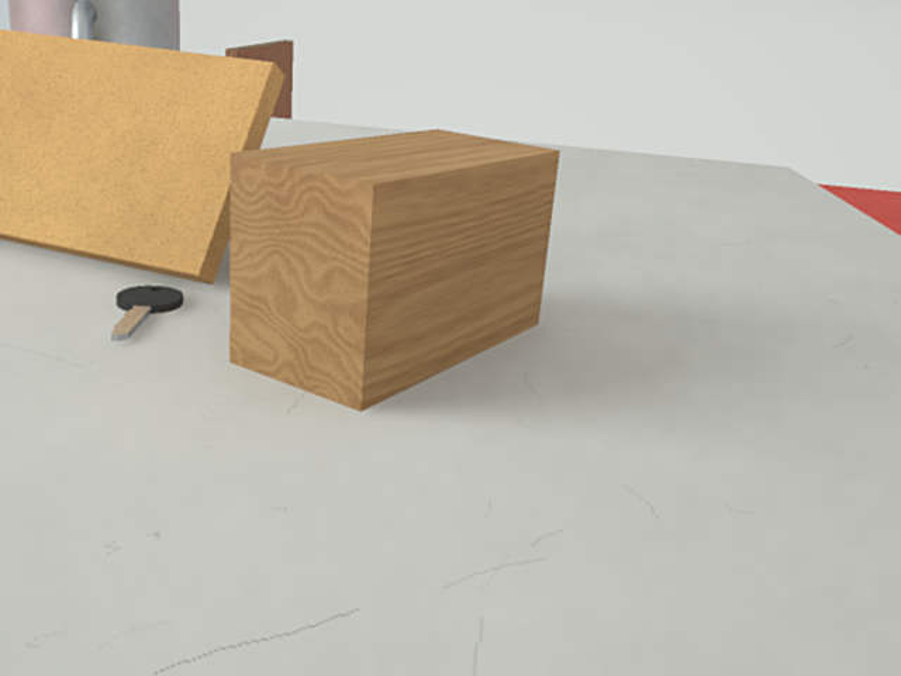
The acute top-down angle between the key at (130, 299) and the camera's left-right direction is 82 degrees.
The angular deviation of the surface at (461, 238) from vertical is 0 degrees.
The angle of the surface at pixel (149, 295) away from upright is 88 degrees.
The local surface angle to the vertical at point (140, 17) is 0 degrees.
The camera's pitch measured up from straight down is 70 degrees.
